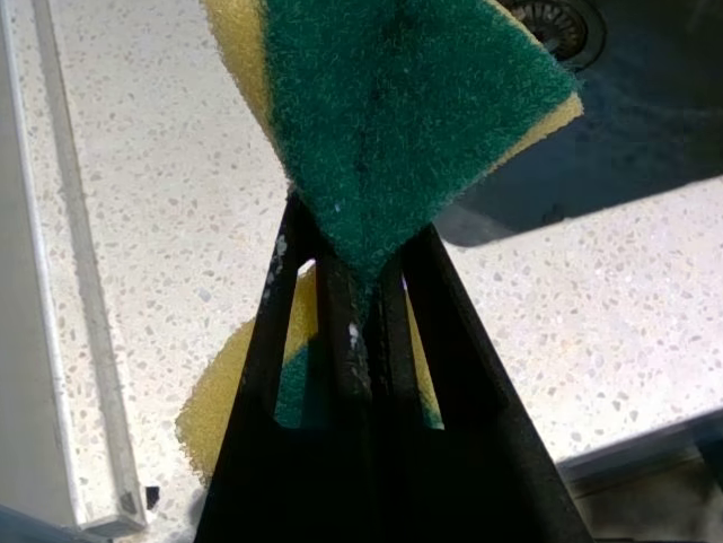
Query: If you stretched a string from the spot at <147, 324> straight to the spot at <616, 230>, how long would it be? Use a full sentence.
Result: Going straight from the spot at <147, 324> to the spot at <616, 230> covers 8.6 inches.
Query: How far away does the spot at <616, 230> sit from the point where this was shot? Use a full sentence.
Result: Measured from the camera, the spot at <616, 230> is 13.7 inches away.
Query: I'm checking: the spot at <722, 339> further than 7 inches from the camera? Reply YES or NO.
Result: YES.
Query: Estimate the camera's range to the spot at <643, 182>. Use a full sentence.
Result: The spot at <643, 182> lies at roughly 24.5 inches from the camera.
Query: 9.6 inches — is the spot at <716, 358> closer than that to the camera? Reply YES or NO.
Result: NO.
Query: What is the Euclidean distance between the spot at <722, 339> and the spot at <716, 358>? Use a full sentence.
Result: The straight-line distance between the spot at <722, 339> and the spot at <716, 358> is 0.4 inches.
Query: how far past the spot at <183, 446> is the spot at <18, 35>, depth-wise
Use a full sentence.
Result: The range offset of the spot at <18, 35> beyond the spot at <183, 446> is 3.2 inches.
